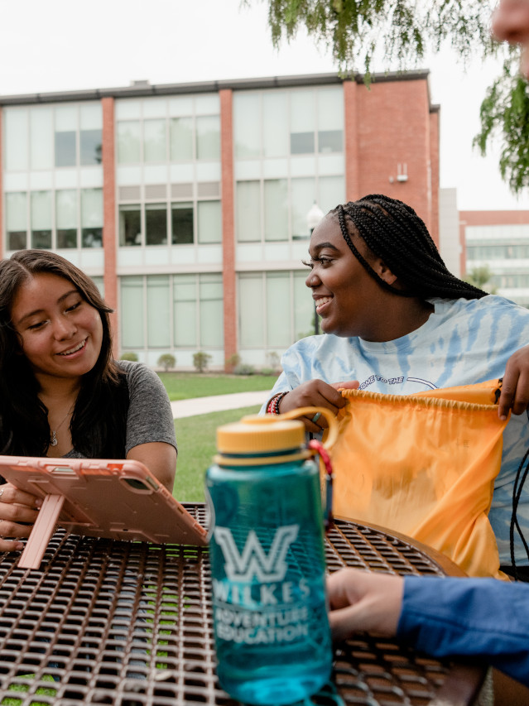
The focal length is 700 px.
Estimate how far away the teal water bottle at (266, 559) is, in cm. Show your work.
Endpoints: (257, 416), (285, 705)
Actual span ≈ 33.6 cm
Apparent span = √((285 − 257)² + (705 − 416)²) = 290 px
Distance from the camera = focal length × actual span ÷ apparent span = 700 × 33.6 ÷ 290 = 81.1 cm
